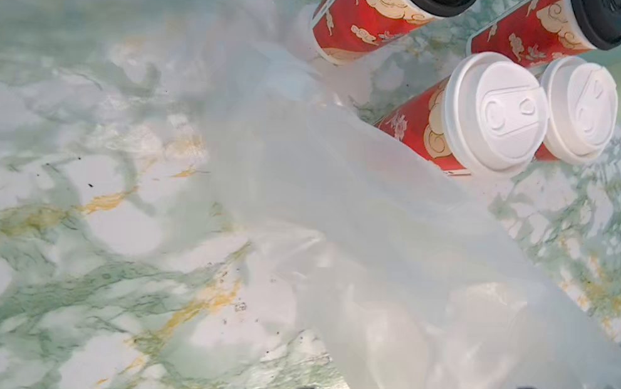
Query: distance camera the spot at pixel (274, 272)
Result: 39.8 centimetres
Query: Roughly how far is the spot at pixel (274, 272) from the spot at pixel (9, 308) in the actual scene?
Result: 17.6 centimetres
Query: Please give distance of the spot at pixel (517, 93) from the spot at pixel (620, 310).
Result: 52.4 centimetres
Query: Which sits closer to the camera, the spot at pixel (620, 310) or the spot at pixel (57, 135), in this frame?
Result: The spot at pixel (57, 135)
